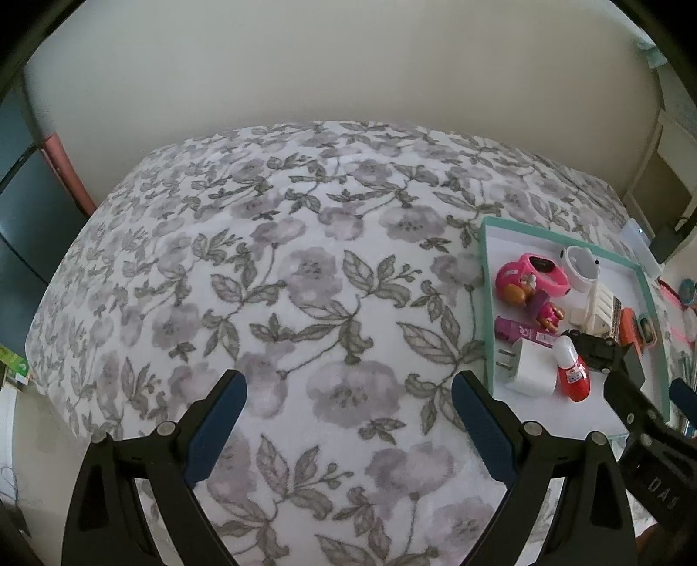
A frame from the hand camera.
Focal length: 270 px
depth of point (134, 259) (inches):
12.6
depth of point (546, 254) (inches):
10.2
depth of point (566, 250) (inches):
9.3
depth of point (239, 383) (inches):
4.1
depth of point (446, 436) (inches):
7.2
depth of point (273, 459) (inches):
7.2
